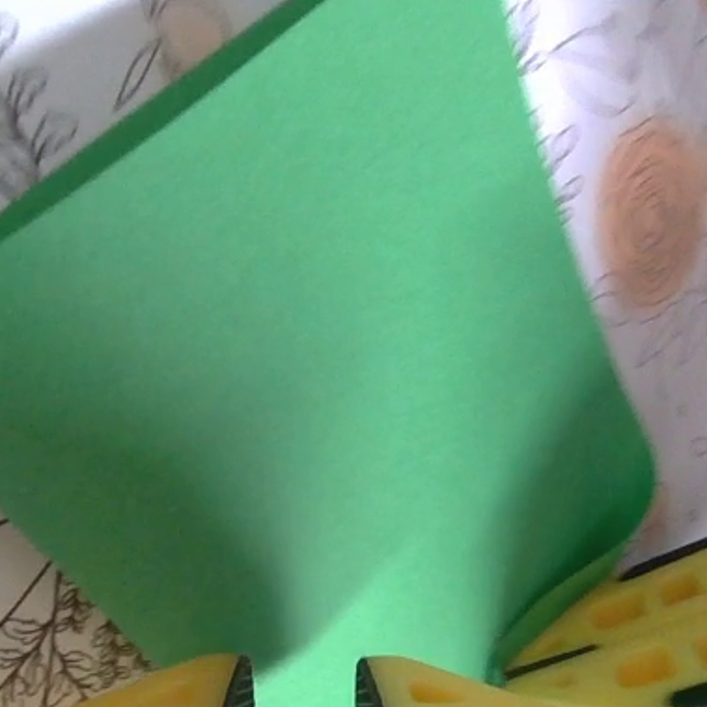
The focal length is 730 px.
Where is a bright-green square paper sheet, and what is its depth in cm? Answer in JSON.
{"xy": [271, 364], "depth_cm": 8.5}
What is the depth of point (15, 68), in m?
0.08
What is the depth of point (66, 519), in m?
0.08
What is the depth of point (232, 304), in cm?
8.1
